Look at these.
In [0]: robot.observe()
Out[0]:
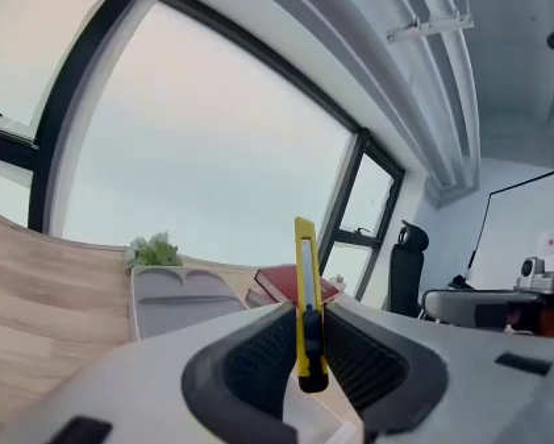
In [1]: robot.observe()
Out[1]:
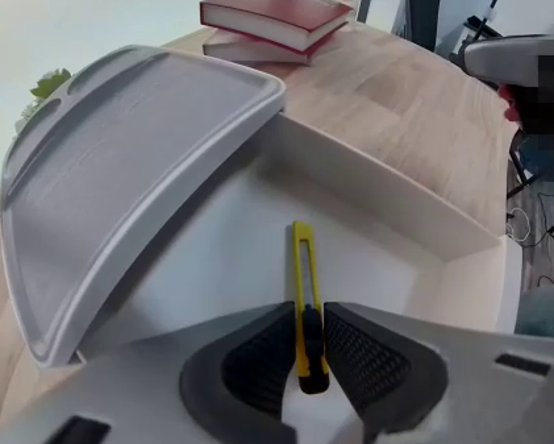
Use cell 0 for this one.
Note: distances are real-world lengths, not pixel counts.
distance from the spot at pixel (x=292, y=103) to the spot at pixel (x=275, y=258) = 3.3 feet
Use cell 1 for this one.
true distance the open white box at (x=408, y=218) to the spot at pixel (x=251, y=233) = 0.3 feet
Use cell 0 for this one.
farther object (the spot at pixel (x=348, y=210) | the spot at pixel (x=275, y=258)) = the spot at pixel (x=348, y=210)
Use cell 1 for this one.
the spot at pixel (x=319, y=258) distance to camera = 0.4 feet
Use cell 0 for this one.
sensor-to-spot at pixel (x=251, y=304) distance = 1.8 feet
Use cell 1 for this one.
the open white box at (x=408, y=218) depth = 0.4 feet
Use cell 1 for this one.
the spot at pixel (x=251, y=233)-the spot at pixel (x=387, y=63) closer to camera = the spot at pixel (x=251, y=233)
